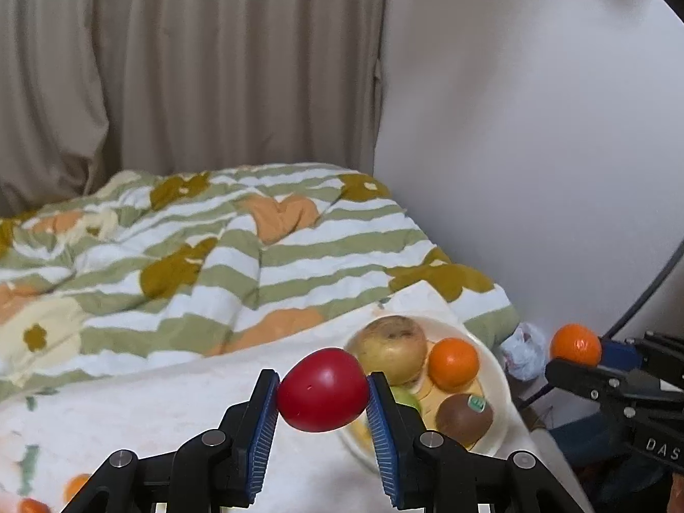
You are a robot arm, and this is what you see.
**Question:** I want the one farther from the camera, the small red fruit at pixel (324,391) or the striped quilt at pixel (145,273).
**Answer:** The striped quilt.

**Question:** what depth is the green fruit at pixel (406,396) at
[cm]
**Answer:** 26.8 cm.

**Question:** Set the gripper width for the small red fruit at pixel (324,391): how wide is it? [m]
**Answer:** 0.034 m.

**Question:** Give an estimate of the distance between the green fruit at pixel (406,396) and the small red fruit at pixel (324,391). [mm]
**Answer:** 187 mm.

